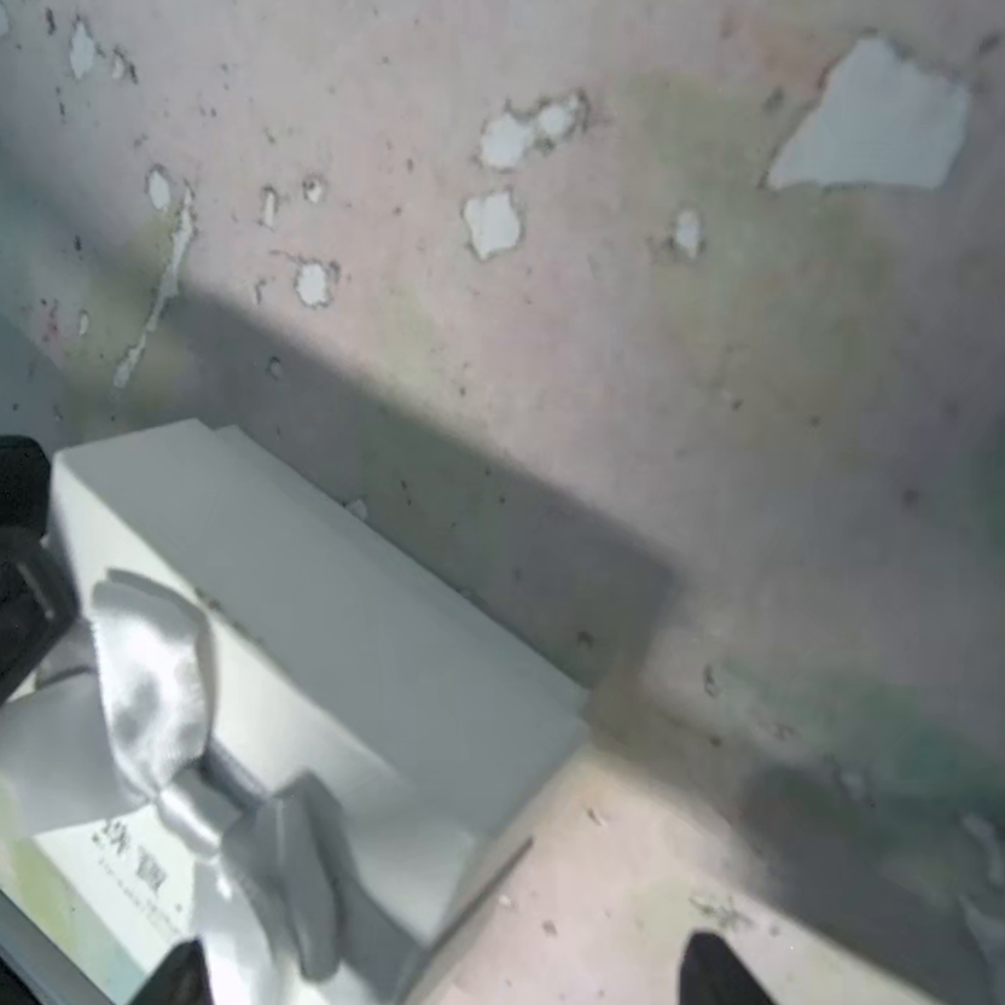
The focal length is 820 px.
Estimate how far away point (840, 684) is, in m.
0.092
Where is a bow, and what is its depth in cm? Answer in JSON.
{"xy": [98, 748], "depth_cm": 12.9}
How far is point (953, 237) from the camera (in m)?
0.076
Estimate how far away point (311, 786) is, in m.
0.102
